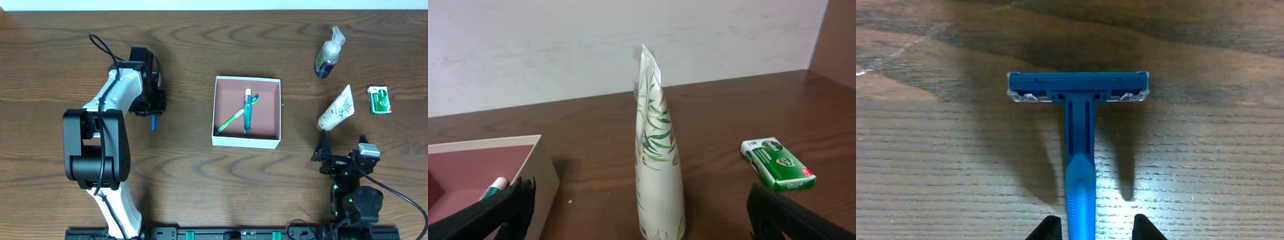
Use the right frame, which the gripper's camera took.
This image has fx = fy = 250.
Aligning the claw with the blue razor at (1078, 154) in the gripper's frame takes 0.1in to the left and 1.4in up.
